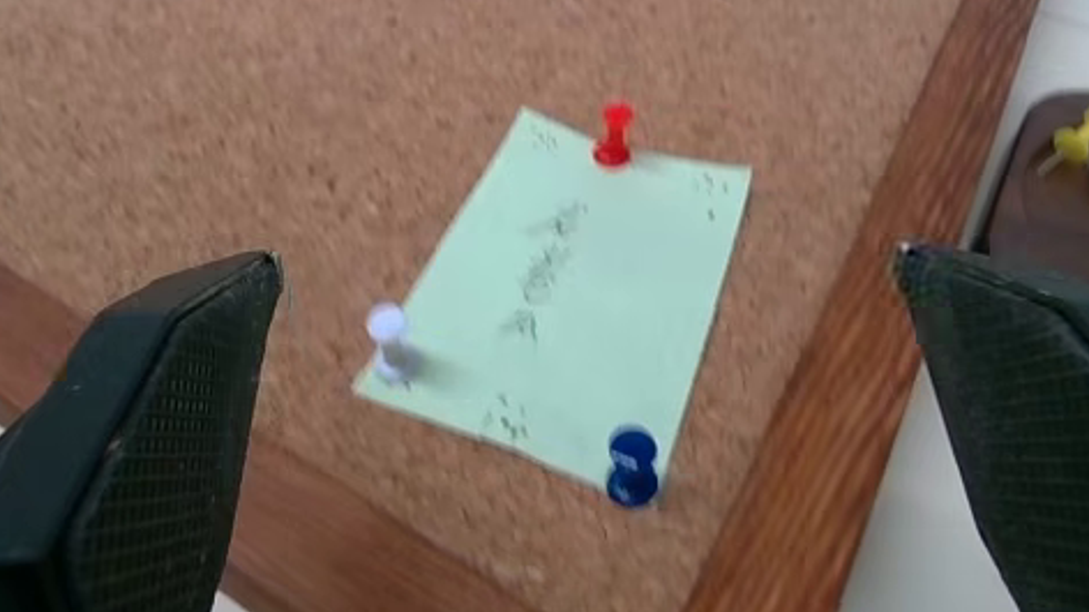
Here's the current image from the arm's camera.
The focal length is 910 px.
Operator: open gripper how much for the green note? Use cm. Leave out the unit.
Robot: 5.1
